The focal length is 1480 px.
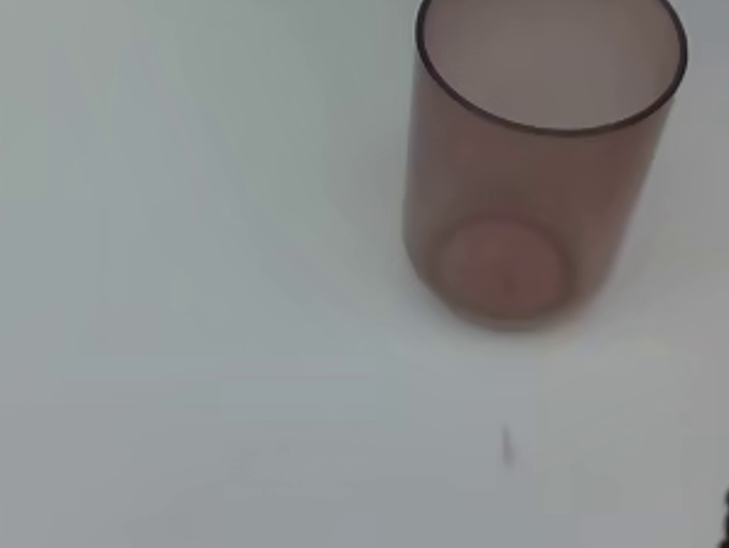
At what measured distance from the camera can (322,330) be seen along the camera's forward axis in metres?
0.441

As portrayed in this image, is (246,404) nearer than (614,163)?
No

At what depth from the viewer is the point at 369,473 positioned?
414 millimetres

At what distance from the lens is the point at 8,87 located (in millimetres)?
489

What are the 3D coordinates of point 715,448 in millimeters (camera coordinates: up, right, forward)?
(-47, 96, 427)

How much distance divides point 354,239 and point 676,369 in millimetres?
101

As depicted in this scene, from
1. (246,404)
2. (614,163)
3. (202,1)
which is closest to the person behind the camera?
(614,163)

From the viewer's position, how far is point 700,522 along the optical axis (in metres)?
0.413

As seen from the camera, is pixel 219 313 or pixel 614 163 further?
pixel 219 313

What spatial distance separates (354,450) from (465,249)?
0.209ft

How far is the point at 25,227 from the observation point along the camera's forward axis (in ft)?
1.494

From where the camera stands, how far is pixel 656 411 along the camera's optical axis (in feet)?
1.420

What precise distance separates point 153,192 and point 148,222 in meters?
0.012

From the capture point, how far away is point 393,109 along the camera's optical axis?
494mm

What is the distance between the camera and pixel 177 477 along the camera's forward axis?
409mm

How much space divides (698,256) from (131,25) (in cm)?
20.3

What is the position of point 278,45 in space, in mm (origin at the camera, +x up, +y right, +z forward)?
(78, -29, 508)

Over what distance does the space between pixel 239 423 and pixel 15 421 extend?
0.206 feet

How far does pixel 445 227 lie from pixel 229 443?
0.085 metres

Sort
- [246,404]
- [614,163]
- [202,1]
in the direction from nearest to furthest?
1. [614,163]
2. [246,404]
3. [202,1]

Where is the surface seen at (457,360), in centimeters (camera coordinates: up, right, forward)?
(-2.5, 2.7, 43.8)

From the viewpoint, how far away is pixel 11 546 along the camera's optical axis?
15.49 inches

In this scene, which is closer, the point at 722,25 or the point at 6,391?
the point at 6,391
